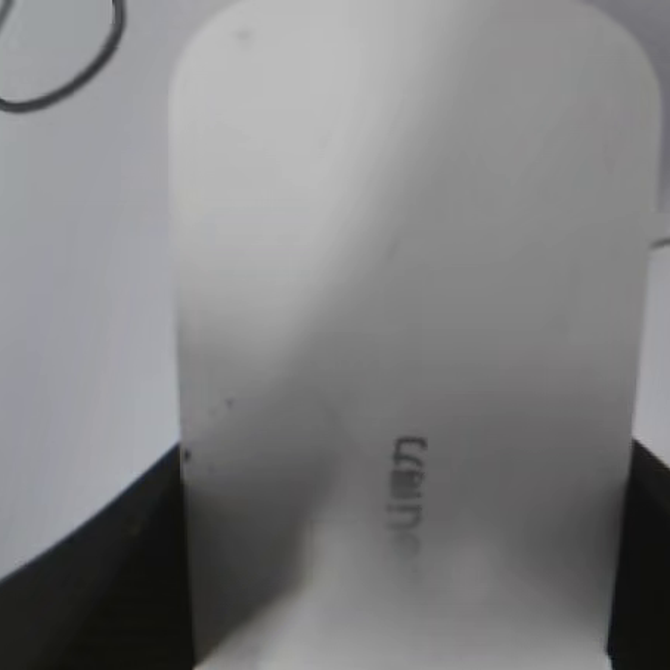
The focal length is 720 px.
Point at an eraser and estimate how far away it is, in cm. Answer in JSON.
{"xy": [405, 294], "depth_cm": 9.7}
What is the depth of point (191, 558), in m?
0.100
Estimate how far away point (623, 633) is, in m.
0.100
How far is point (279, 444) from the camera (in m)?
0.100
